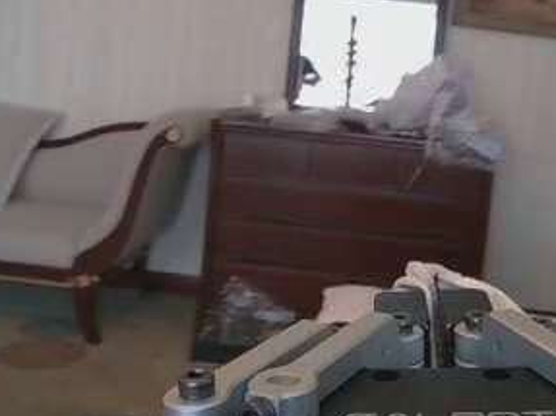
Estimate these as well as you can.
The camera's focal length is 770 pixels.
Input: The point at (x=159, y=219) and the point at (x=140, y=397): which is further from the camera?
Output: the point at (x=159, y=219)
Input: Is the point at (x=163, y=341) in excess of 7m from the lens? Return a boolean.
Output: false
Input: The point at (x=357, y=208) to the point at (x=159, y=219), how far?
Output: 0.84m
